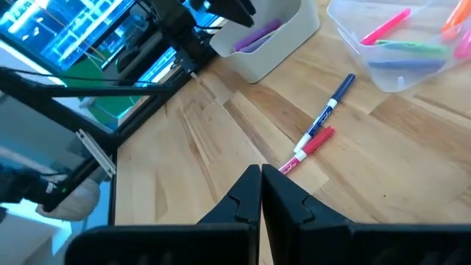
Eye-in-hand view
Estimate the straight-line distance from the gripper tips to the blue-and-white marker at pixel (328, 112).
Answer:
About 240 mm from the blue-and-white marker at pixel (328, 112).
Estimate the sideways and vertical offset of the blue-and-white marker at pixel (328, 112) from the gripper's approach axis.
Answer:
To center the blue-and-white marker at pixel (328, 112) on the tool axis, the gripper moves 109 mm right and 31 mm down.
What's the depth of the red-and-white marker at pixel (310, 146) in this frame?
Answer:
Depth: 300 mm.
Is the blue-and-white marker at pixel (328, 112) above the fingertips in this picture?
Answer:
Yes.
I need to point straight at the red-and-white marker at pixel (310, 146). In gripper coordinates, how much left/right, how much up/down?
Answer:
The in-plane displacement from the gripper axis to the red-and-white marker at pixel (310, 146) amounts to 80 mm right and 66 mm down.
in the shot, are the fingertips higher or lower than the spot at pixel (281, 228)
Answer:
In the shot, the fingertips appear higher than the spot at pixel (281, 228).
